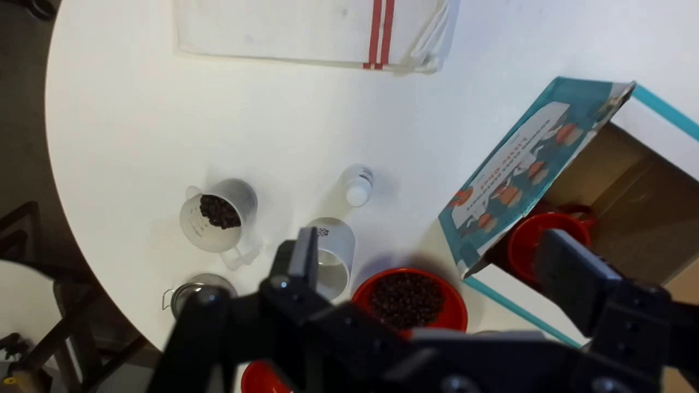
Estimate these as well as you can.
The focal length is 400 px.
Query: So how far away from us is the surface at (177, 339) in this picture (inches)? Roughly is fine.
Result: 4in
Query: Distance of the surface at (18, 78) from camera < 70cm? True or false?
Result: false
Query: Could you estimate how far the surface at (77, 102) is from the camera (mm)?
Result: 557mm
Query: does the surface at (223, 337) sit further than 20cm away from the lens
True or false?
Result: false
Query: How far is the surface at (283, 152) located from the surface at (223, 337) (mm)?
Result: 460mm
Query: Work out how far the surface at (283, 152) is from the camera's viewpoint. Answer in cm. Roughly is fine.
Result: 54cm
